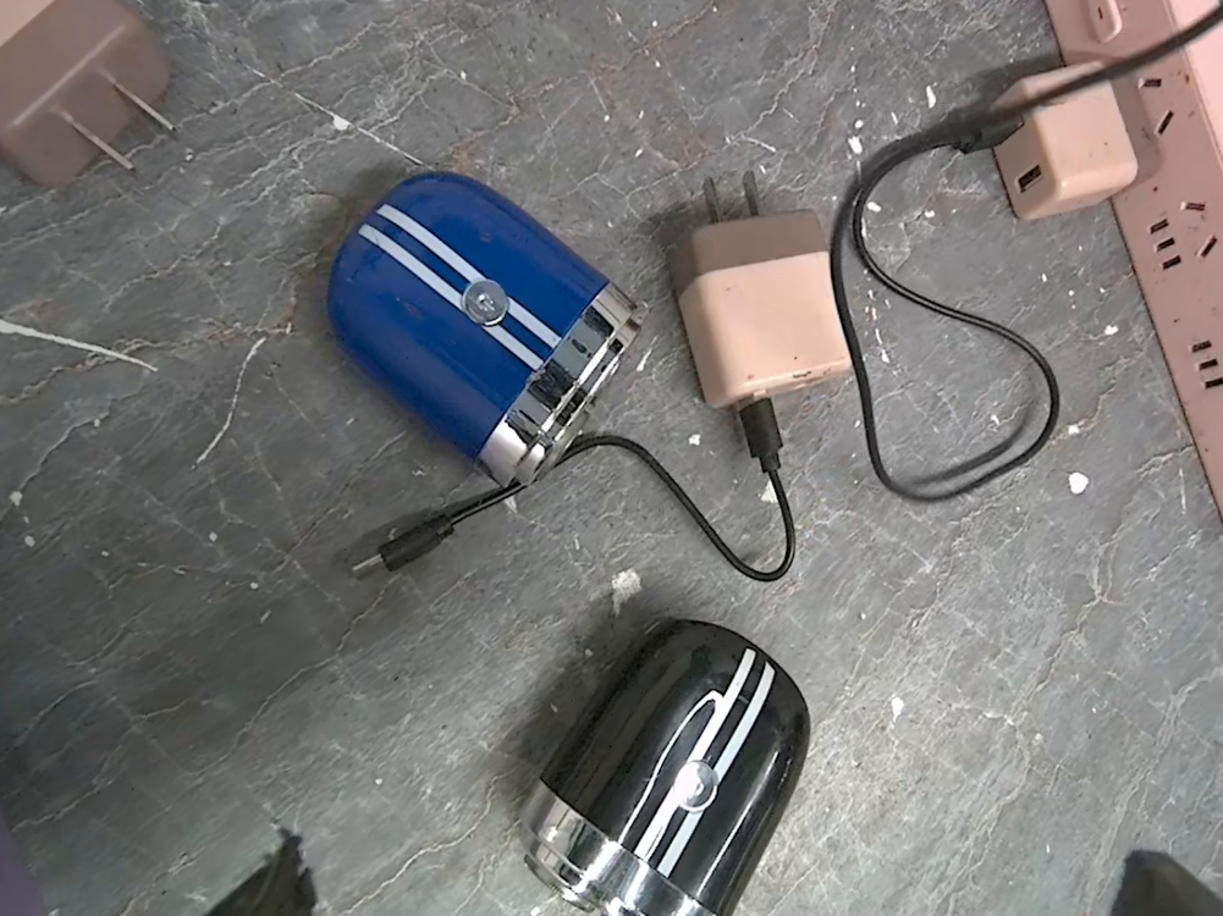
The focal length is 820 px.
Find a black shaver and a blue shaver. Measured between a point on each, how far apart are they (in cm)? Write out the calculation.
Black shaver: pixel (662, 792), depth ≈ 18.9 cm
Blue shaver: pixel (484, 323), depth ≈ 19.3 cm
Gap across the image ≈ 11.0 cm
Depth gap = 19.3 - 18.9 = 0.4 cm
Distance = sqrt(gap across the image^2 + depth gap^2) = sqrt(11.0^2 + 0.4^2) = 11.0 cm
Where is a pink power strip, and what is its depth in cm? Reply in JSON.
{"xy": [1208, 226], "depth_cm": 27.2}
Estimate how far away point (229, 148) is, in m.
0.21
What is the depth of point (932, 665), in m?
0.25
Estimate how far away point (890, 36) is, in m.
0.28
